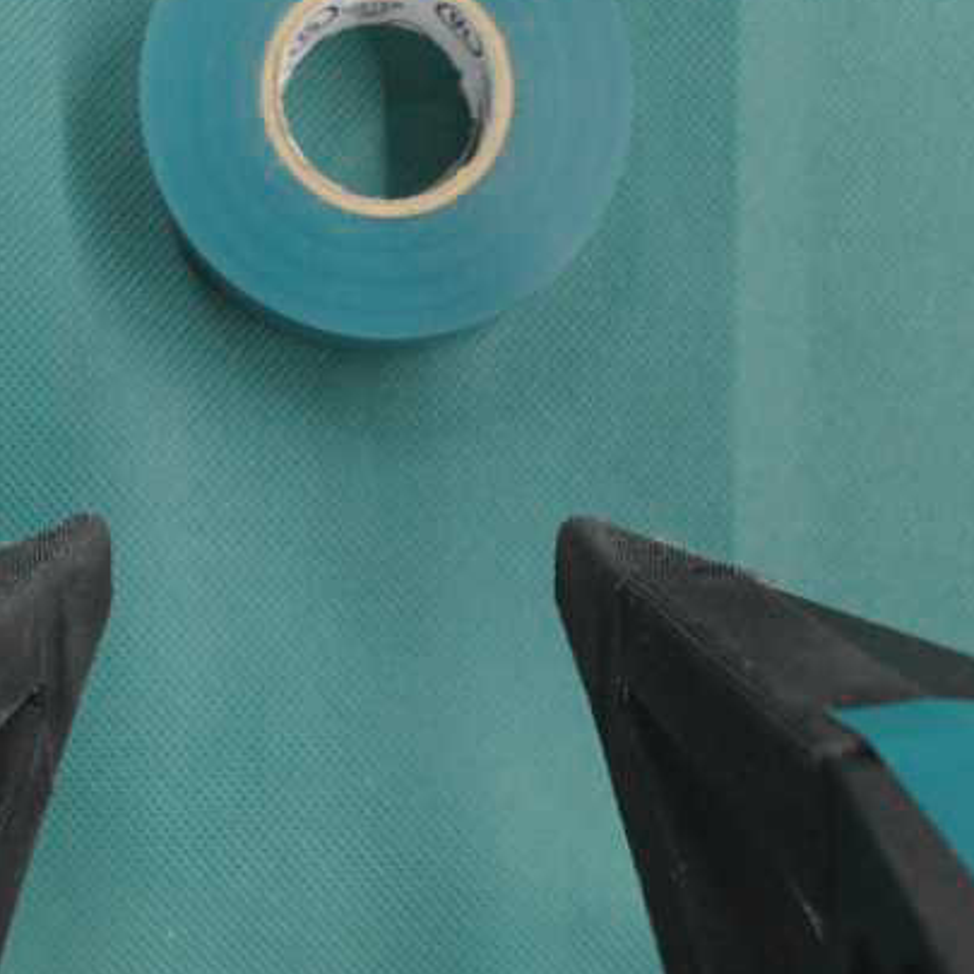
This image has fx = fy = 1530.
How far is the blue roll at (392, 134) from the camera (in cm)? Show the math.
Real size ≈ 7.1 cm
Edges: (145, 134), (628, 134)
Size in pixels = 628 - 145 = 483 px
Depth = focal length × real size / size in pixels = 1530 × 7.1 / 483 = 22.5 cm
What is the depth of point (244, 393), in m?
0.238
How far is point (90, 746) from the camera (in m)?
0.235
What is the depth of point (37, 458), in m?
0.236
